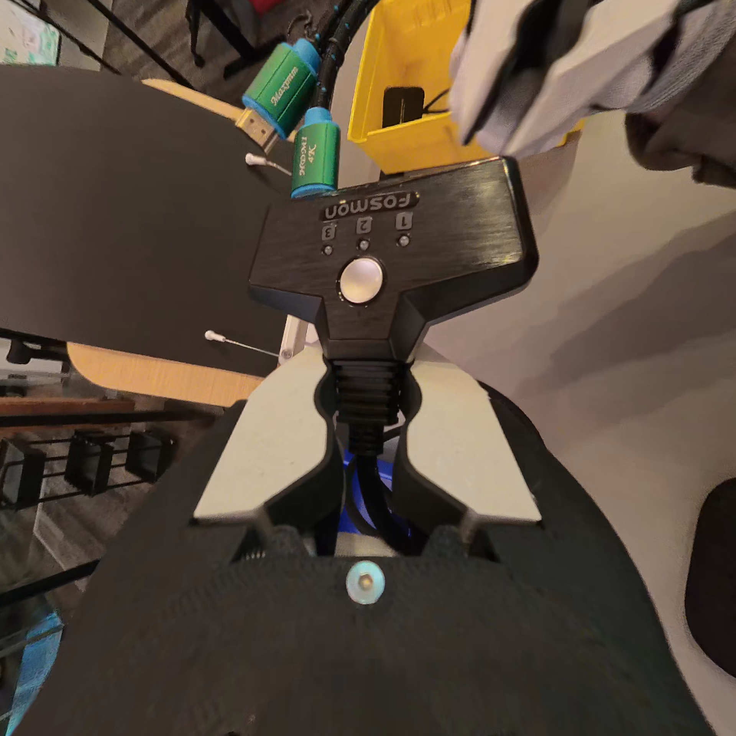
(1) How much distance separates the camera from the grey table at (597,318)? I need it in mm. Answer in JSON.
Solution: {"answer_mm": 368}
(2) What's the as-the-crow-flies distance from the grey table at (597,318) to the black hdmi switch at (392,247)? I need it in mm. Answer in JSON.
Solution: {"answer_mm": 381}
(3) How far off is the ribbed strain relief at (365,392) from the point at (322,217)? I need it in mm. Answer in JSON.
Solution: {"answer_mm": 62}
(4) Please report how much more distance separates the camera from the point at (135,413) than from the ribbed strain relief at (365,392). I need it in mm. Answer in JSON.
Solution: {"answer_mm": 1500}
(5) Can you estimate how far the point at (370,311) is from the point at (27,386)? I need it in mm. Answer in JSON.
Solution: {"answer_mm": 4381}
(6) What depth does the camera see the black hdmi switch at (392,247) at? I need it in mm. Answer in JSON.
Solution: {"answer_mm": 95}
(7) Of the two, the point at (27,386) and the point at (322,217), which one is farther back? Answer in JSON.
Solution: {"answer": "point at (27,386)"}
